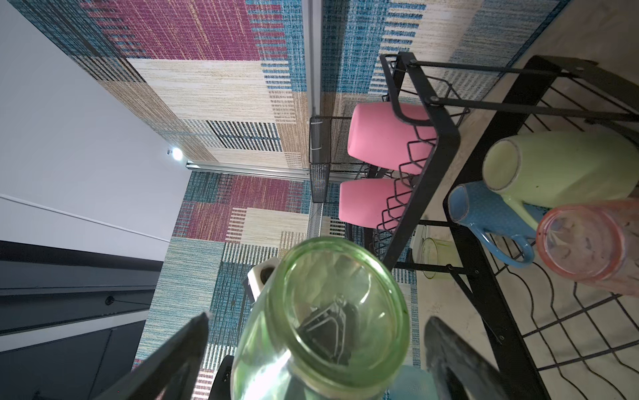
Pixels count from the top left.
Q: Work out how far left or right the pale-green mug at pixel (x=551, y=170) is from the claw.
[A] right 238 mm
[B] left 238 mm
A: [A] right 238 mm
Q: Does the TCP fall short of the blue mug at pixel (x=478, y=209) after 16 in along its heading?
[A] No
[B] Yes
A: [A] No
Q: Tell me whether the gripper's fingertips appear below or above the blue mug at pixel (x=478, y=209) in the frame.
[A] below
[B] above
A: [A] below
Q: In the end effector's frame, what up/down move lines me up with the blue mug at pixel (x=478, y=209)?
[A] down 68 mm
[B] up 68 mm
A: [A] down 68 mm
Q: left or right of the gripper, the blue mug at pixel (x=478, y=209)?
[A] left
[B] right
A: [B] right
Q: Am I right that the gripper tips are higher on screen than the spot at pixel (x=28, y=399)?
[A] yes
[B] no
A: [A] yes
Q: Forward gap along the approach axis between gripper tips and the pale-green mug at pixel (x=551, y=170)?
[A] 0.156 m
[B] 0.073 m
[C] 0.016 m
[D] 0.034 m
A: [A] 0.156 m
